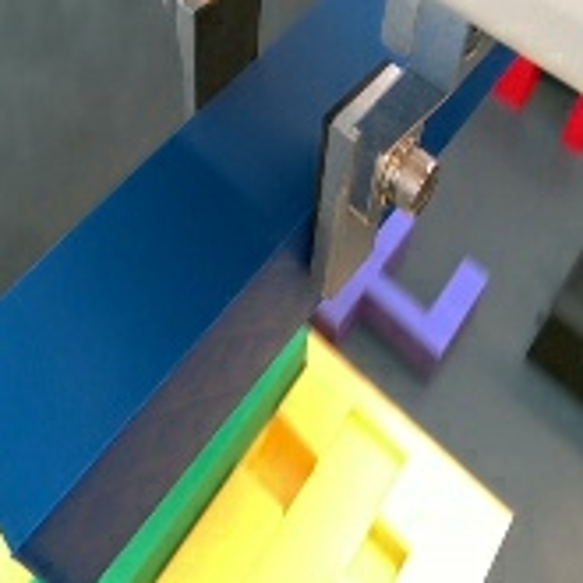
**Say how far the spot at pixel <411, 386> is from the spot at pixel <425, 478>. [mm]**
Somewhere around 92mm.

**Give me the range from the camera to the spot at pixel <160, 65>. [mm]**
About 449mm.

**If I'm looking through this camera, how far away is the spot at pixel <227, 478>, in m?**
Looks like 0.319m.

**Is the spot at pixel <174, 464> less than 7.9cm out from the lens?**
no

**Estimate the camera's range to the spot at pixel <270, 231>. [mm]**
The depth is 137mm.

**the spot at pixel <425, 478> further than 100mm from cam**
yes

